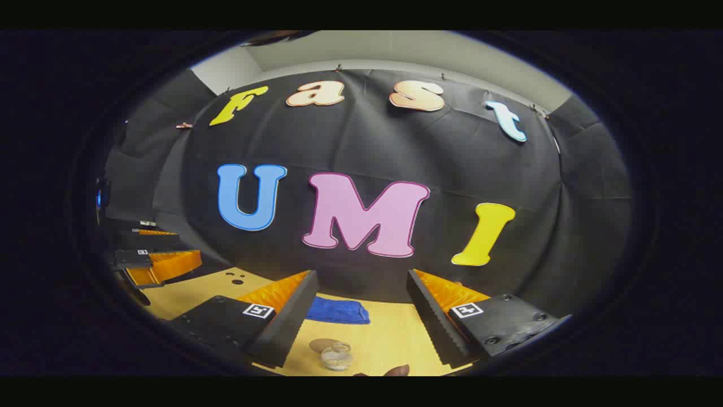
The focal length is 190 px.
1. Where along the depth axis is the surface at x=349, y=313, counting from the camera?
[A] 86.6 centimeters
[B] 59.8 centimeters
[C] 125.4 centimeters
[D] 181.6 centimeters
B
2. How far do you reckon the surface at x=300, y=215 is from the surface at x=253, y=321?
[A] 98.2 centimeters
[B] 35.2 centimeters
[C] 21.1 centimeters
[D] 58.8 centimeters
D
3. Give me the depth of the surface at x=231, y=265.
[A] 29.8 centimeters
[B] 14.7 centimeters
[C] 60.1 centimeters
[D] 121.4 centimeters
C
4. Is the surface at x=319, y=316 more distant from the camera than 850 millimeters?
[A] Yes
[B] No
B
